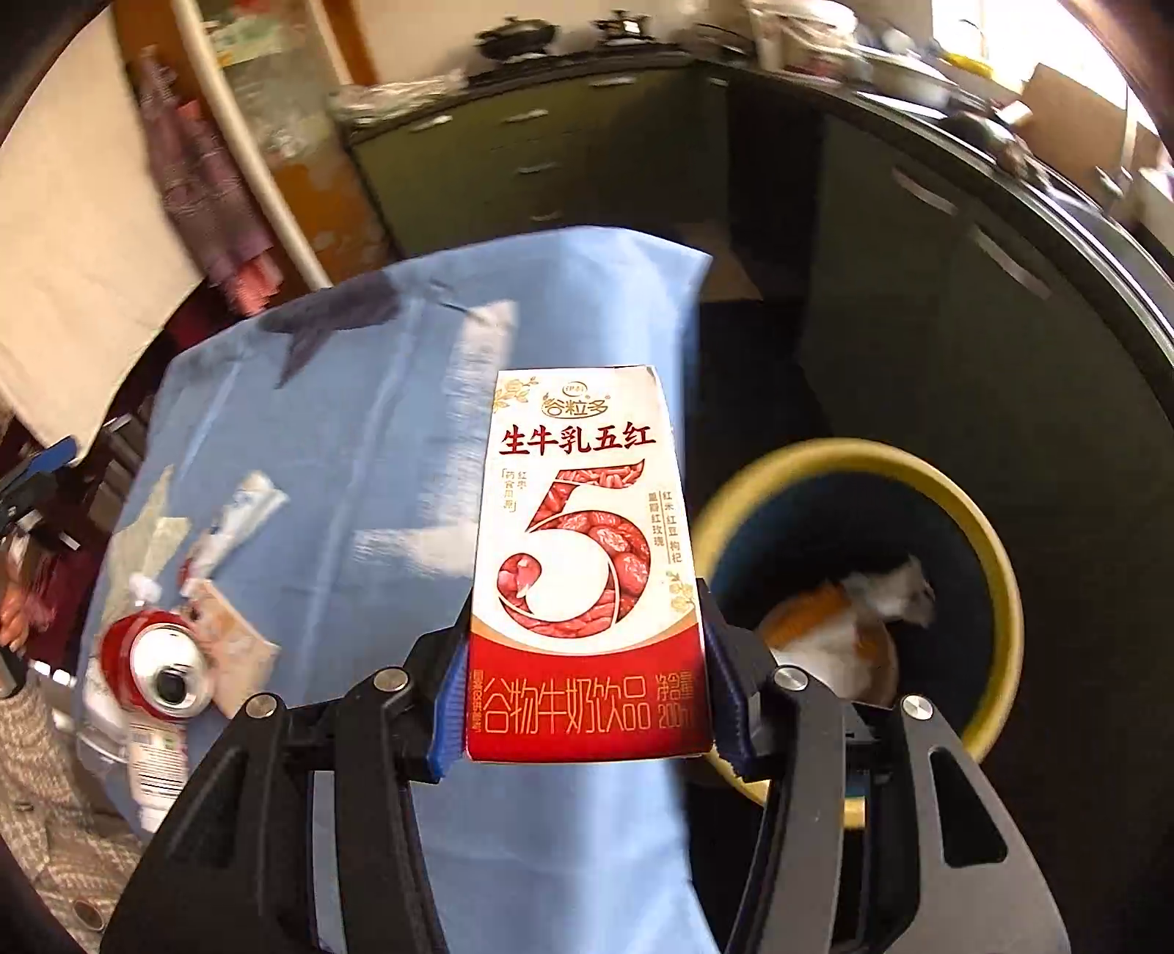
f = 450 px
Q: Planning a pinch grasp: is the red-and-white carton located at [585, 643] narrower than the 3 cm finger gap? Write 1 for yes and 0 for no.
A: 0
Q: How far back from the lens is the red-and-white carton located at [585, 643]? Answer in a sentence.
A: From where the picture was taken, the red-and-white carton located at [585, 643] is about 0.089 m away.
